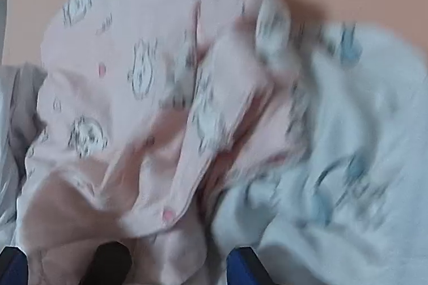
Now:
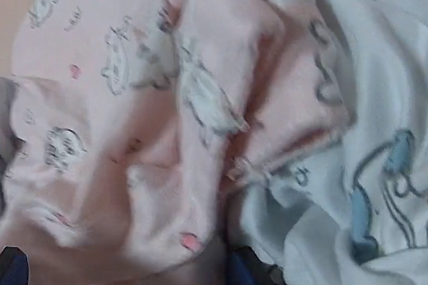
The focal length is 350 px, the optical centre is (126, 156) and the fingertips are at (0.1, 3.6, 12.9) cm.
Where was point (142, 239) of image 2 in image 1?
[138, 208]
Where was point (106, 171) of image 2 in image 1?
[127, 157]
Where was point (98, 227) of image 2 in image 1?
[115, 197]
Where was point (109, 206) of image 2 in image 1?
[123, 182]
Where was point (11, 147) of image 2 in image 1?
[34, 128]
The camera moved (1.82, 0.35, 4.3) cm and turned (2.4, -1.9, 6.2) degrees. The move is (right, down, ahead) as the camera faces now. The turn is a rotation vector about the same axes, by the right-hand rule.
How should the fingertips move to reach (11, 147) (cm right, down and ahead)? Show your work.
Same point in image 1: (34, 128)
Lens distortion: small
Without the rotation = (34, 128) rotated by (-2.4, 1.9, -6.2) degrees = (45, 152)
Shift in x = 45 - 11 = 34 px
Pixels from centre = 45 - 126 = -81 px
Depth = (focal length × move right - pixels from centre × move ahead) / shift = (350 × 1.82 - (-81) × 4.3) / 34 = (637 - (-348.3)) / 34 = 985.3 / 34 = 29.0 cm
Right of the camera ≈ -9.9 cm
Down from the camera ≈ -0.8 cm
From the fingertips = (right, down, depth) - fingertips = (-9.9, -0.8, 29.0) - (0.1, 3.6, 12.9) = (-10.0, -4.4, 16.1) cm
If I closed now, would that point be between the fingertips? no
